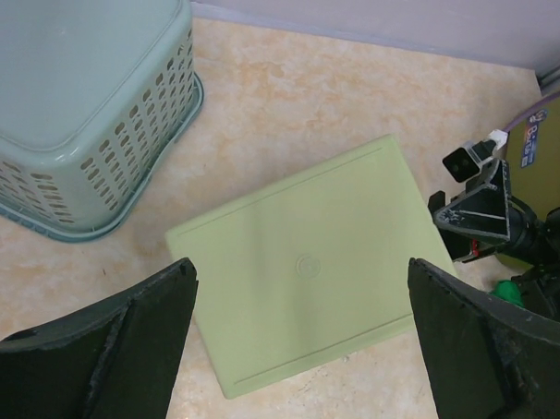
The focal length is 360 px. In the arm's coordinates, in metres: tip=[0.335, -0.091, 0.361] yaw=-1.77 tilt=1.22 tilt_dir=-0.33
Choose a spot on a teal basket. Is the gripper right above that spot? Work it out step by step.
Teal basket: pixel (115, 92)
Going straight down, the gripper lands at: (233, 309)
Error right in the picture ~ -0.121 m
Error up in the picture ~ 0.179 m
Picture right, in the arm's axes = (cos(yaw), sin(yaw)) = (cos(-1.77), sin(-1.77)) = (-0.198, -0.980)
Picture up, in the arm's axes = (-sin(yaw), cos(yaw)) = (0.980, -0.198)
Move = error right * picture right + error up * picture up = -0.121 * (-0.198, -0.980) + 0.179 * (0.980, -0.198) = (0.199, 0.083) m
New position = tip + move = (0.335, -0.091) + (0.199, 0.083) = (0.534, -0.008) m
Distance to move = sqrt(0.199**2 + 0.083**2) = 0.216 m
Lined up (within 0.02 m)? 0.216 >= 0.02, so no
